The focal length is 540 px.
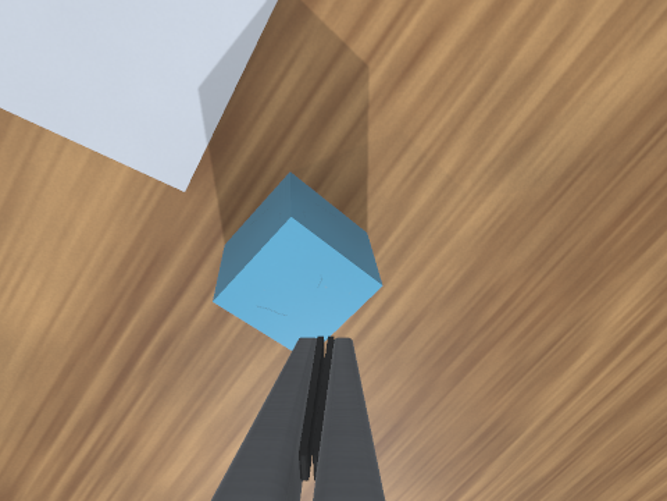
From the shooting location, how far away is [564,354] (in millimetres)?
192

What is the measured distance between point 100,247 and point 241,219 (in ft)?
0.13

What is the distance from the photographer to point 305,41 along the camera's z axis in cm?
13.5

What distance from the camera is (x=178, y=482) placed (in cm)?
20.6

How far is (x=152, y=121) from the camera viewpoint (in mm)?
140

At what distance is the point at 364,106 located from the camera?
0.14 m

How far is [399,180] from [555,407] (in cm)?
11.7

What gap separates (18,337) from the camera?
170mm

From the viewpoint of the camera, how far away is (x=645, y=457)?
224 millimetres

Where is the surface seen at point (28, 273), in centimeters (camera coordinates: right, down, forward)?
(-8.7, 0.7, 16.0)

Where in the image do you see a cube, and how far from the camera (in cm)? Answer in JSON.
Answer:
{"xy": [296, 266], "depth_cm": 13.1}

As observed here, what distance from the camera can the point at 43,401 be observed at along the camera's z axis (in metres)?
0.18

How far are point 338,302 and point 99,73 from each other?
3.17 inches

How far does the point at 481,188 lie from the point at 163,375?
4.67 inches

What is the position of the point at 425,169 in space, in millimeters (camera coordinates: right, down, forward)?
(27, -23, 153)
